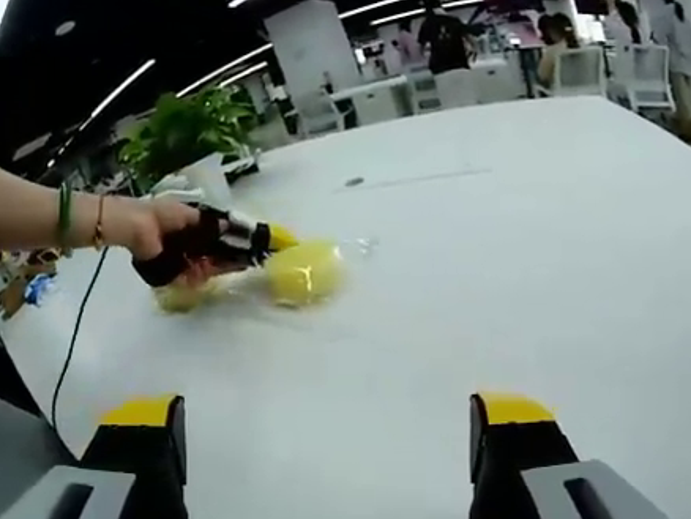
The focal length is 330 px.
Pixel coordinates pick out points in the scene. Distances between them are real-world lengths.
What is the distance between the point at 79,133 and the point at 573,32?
6871 millimetres

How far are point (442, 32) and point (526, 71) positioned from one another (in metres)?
1.036

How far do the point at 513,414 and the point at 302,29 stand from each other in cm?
626.3

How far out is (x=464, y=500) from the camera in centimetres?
13.8

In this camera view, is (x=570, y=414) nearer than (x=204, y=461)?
Yes

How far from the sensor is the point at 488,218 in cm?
37.0

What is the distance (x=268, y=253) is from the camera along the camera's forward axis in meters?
0.382

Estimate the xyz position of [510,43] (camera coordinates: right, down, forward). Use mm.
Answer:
(1641, -2080, 2451)

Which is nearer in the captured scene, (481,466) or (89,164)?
(481,466)

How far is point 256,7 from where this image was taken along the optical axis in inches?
163.77

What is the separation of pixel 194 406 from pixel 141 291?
1.167 feet

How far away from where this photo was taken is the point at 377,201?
0.512 metres

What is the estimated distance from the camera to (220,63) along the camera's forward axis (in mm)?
4719

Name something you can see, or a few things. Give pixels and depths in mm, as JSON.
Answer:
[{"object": "potted plant", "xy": [186, 133], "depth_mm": 714}, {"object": "rounded yellow block", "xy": [303, 270], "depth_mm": 329}]

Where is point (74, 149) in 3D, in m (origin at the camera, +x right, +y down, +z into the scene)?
(-4.771, -1.957, 4.226)

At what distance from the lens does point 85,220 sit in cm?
23.6

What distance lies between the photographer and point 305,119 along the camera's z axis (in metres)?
3.414

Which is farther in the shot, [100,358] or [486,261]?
[100,358]
